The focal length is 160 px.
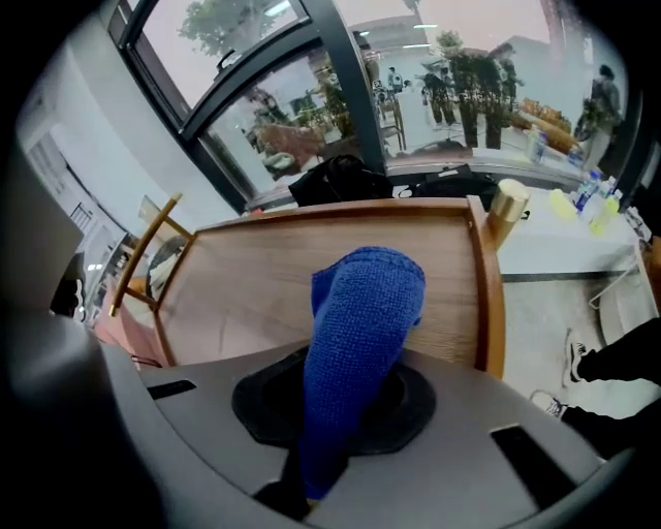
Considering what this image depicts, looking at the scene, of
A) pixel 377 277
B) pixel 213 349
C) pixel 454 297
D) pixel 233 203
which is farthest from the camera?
pixel 233 203

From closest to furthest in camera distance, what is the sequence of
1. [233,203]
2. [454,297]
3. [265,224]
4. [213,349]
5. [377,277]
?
[377,277], [454,297], [213,349], [265,224], [233,203]

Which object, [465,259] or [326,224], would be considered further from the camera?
[326,224]

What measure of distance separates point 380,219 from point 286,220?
131 mm

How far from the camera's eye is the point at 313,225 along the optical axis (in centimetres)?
18.4

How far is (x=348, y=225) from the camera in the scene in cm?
16.2

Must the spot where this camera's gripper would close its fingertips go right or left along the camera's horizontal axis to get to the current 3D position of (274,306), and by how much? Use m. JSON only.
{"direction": "left", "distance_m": 0.055}

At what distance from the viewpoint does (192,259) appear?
1.044 ft

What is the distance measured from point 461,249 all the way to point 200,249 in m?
0.492

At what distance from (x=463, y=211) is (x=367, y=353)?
0.140m

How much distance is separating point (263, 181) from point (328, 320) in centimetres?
136.6

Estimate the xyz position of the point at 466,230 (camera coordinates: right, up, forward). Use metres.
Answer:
(0.108, 0.026, 0.108)

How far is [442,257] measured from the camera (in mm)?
107

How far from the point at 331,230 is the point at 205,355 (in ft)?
0.740

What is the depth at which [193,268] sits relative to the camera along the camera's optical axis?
28.9cm

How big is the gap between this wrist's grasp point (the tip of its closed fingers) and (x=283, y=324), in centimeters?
4.8

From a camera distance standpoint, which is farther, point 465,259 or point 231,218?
point 231,218

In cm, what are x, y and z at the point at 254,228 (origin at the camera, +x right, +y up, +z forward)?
(-13.9, 5.7, 24.2)

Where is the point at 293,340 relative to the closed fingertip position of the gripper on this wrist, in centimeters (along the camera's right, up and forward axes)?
(-2.9, -1.2, 1.3)

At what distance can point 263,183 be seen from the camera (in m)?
1.103

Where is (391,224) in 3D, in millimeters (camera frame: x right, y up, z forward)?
(52, 36, 141)

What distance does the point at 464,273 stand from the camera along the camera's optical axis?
94 mm

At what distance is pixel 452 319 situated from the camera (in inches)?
3.31

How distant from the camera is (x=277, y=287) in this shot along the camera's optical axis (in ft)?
0.513

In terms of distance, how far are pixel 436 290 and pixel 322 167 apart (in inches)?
24.38

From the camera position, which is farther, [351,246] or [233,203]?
[233,203]

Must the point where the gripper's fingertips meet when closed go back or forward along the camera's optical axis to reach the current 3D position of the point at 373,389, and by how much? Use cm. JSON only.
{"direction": "back", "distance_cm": 5.1}
